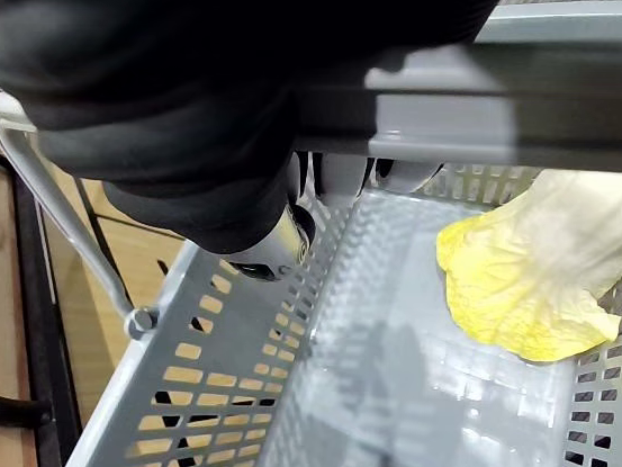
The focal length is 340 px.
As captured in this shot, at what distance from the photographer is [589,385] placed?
23.5 centimetres

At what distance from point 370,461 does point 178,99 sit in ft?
0.990

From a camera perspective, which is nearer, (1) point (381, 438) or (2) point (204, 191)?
(2) point (204, 191)

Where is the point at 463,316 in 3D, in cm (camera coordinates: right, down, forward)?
(12.3, 6.7, 28.2)

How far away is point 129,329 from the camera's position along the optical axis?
0.164m

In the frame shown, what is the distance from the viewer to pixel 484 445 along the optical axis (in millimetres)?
254

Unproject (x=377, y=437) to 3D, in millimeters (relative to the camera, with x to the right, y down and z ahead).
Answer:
(54, 166, 275)

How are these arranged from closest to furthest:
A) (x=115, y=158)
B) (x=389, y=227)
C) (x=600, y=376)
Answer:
1. (x=115, y=158)
2. (x=600, y=376)
3. (x=389, y=227)

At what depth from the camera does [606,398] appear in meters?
0.218

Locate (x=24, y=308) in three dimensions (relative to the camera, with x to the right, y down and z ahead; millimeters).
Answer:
(-342, 90, 372)

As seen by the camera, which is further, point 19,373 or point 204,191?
point 19,373

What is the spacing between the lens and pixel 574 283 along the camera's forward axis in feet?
0.778

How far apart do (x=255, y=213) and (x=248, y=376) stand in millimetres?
225

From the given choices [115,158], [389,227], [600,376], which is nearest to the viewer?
[115,158]

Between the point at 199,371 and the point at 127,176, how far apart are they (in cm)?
19.4

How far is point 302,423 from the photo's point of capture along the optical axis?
0.290 metres

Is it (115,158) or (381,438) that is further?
(381,438)

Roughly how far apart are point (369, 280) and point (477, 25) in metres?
0.278

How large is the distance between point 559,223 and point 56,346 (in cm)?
46.7

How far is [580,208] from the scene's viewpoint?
21.5 cm

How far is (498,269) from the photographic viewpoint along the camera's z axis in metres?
0.270

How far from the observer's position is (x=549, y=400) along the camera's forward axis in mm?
255

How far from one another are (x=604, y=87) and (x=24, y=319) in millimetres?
497
